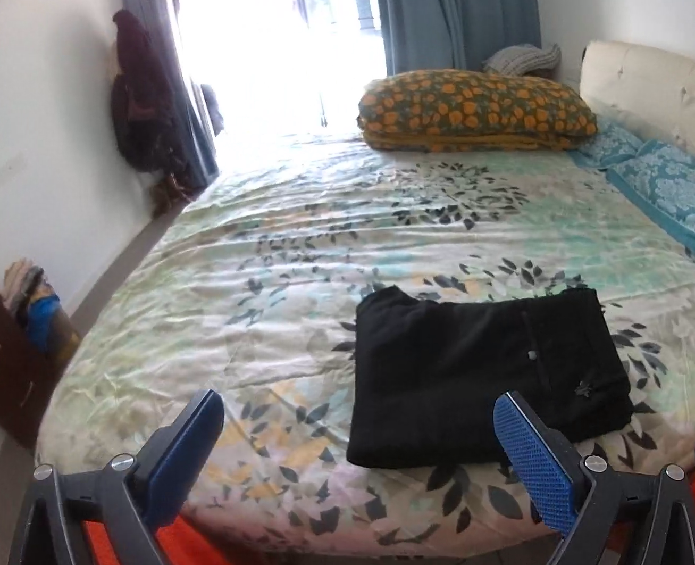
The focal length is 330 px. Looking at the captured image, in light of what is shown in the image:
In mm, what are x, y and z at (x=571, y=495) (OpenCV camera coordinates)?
(54, 50, 52)

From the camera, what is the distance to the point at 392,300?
0.45 metres

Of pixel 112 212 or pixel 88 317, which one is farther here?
pixel 112 212

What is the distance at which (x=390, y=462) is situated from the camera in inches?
10.86

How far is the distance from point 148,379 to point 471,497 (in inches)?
19.03

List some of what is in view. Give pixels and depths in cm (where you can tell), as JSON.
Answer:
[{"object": "black pants", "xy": [483, 372], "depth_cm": 32.5}, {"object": "orange-patterned pillow", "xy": [473, 106], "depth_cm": 97.6}, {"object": "cream headboard", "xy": [680, 101]}, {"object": "floral bedspread", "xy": [307, 244], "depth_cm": 68.8}]

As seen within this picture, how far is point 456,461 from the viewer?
0.28 m

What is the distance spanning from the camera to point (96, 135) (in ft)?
5.37

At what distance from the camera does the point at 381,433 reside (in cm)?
28.1

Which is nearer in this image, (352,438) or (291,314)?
(352,438)

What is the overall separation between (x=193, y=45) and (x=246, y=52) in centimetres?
52.9

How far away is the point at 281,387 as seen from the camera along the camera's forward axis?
15.62 inches

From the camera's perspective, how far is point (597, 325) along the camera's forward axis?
30.9 centimetres

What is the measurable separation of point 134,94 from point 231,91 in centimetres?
130.1

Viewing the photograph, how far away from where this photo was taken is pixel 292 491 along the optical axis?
28.3 cm

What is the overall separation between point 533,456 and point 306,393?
337mm

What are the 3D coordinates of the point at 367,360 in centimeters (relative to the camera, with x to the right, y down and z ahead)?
(2.2, 8.7, 35.9)

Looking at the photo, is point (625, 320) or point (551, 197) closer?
point (625, 320)
